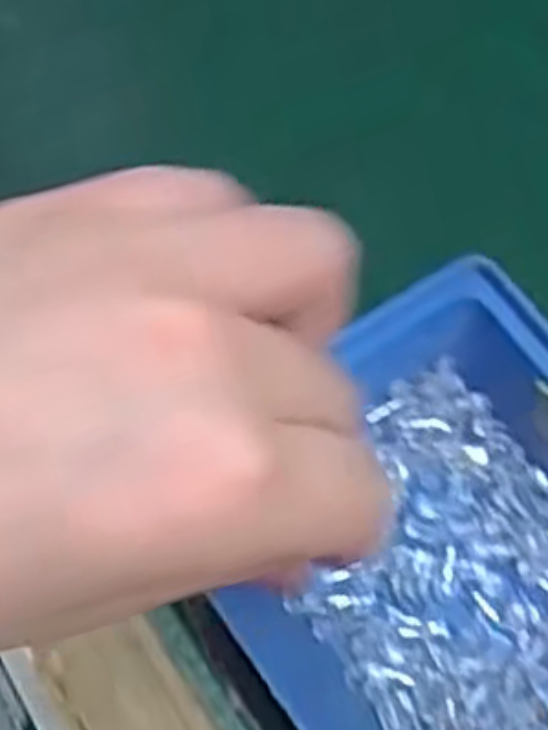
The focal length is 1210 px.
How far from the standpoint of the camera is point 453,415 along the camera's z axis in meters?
0.302

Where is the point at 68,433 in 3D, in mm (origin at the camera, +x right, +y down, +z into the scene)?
(-30, 10, 176)

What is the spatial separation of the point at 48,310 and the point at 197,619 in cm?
11.9

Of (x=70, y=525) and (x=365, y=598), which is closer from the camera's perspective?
(x=70, y=525)

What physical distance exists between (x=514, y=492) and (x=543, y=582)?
2.2cm

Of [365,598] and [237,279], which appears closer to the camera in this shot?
[237,279]

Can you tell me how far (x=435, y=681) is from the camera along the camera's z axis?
279 millimetres

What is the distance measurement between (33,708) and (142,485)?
0.125 meters

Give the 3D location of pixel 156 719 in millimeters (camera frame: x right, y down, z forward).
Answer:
(-27, 80, 276)

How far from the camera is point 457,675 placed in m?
0.280

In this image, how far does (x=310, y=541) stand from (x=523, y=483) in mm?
113

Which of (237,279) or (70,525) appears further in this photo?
(237,279)

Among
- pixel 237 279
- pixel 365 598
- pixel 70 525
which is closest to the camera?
pixel 70 525

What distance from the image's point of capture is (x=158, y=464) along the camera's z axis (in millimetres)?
177

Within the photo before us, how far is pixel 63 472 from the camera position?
0.176 m

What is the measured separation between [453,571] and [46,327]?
0.144 meters

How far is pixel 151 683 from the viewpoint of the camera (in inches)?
10.95

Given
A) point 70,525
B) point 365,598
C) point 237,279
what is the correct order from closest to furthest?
1. point 70,525
2. point 237,279
3. point 365,598

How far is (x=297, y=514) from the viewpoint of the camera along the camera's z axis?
0.629ft

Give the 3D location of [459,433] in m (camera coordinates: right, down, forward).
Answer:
(0.045, 0.017, 0.302)

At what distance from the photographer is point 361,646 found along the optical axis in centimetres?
28.2

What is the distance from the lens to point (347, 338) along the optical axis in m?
0.266

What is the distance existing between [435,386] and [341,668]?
71 mm
